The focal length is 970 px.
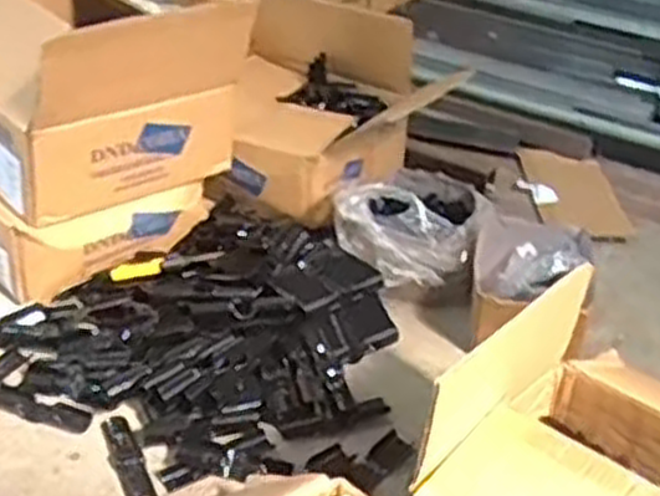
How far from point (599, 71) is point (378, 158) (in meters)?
0.605

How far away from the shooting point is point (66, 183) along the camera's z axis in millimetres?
1209

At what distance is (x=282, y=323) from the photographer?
3.962 ft

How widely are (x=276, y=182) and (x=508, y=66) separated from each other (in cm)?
63.8

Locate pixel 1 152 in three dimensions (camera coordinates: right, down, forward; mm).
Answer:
(-410, -119, 1218)

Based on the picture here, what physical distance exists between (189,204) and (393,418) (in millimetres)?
459

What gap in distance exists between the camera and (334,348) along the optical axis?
1192 millimetres

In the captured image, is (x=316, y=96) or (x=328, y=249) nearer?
(x=328, y=249)

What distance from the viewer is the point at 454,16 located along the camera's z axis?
81.09 inches

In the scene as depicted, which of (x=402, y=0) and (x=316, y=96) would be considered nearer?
(x=316, y=96)

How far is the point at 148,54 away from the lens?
1.177m

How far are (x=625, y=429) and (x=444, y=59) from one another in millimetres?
994

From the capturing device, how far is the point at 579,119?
171.6 centimetres

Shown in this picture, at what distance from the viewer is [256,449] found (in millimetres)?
1074

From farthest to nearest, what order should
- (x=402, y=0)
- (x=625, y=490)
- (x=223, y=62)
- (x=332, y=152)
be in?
1. (x=402, y=0)
2. (x=332, y=152)
3. (x=223, y=62)
4. (x=625, y=490)

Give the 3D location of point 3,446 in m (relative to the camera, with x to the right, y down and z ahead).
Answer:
(-0.364, 0.222, 1.078)

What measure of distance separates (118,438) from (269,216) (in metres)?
0.471

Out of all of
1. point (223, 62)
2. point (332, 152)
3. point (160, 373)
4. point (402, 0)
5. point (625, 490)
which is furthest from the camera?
point (402, 0)

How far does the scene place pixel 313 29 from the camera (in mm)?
1577

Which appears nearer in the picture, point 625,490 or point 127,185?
point 625,490

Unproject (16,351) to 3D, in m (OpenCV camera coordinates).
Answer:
(-0.388, 0.128, 1.200)

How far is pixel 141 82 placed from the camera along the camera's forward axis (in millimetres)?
1195

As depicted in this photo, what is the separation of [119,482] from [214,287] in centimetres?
28.9
